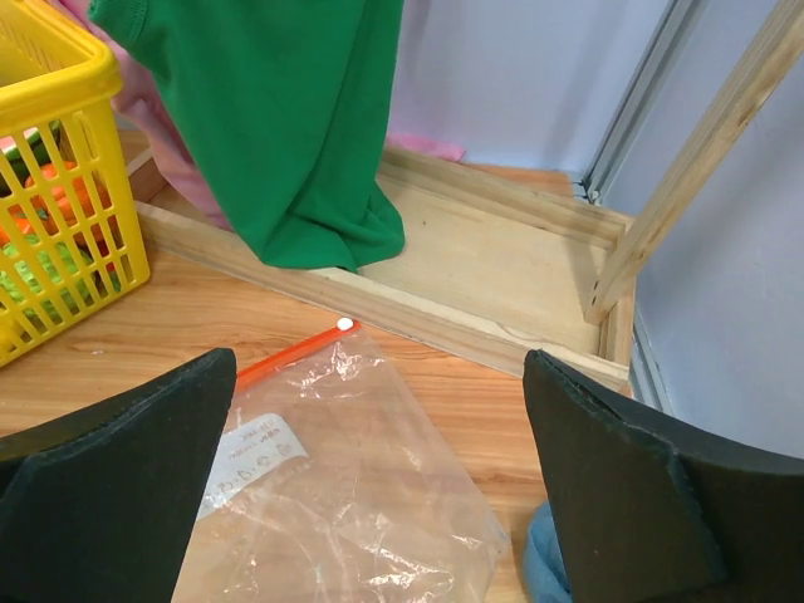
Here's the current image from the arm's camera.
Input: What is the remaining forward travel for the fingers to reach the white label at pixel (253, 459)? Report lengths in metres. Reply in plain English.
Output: The gripper's remaining advance to be level with the white label at pixel (253, 459) is 0.081 metres.
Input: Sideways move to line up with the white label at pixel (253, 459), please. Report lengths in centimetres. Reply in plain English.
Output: The side-to-side move that centers the gripper on the white label at pixel (253, 459) is 11.6 centimetres left.
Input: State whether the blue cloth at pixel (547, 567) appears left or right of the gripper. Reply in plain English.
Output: To bring the tool in line with the blue cloth at pixel (547, 567), nudge it right.
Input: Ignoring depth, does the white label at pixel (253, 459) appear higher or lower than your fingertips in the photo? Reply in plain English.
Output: In the photo, the white label at pixel (253, 459) appears lower than the fingertips.
